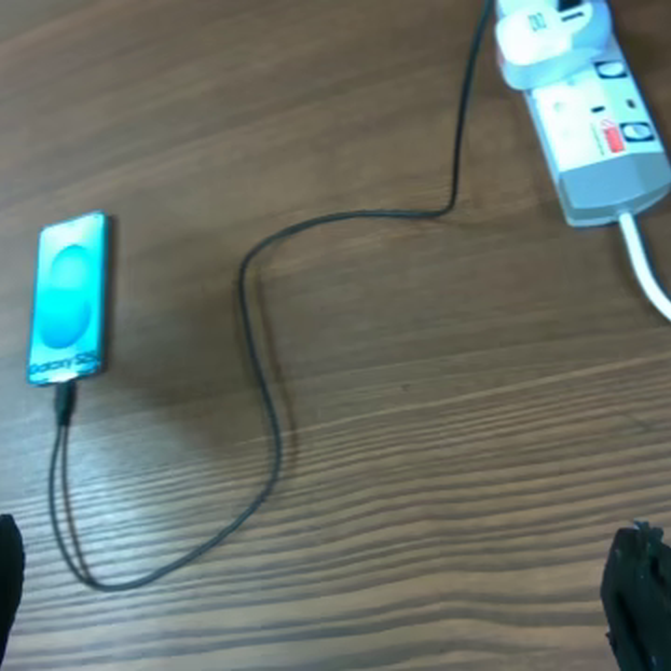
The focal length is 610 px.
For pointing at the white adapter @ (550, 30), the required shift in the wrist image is up.
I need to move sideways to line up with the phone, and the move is 0.201 metres left.
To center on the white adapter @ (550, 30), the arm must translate right.
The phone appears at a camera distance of 0.489 metres.
